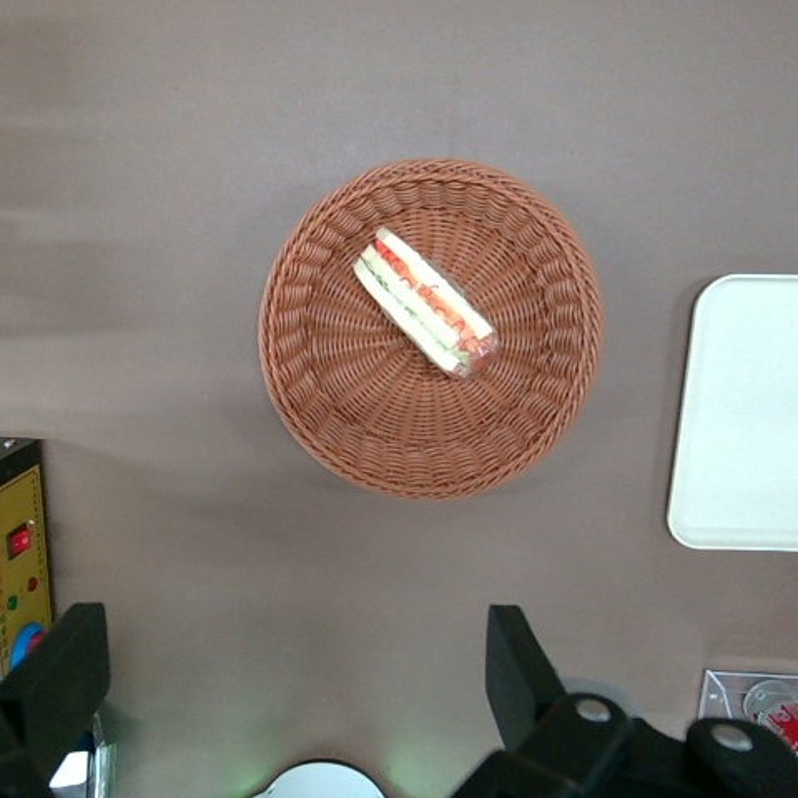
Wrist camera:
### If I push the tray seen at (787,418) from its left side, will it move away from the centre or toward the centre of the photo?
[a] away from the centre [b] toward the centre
a

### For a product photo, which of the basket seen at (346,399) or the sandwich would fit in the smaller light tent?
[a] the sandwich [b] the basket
a

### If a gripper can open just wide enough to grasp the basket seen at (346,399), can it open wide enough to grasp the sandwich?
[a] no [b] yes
b

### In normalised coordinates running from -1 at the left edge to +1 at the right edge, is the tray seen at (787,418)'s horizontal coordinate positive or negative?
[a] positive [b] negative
a

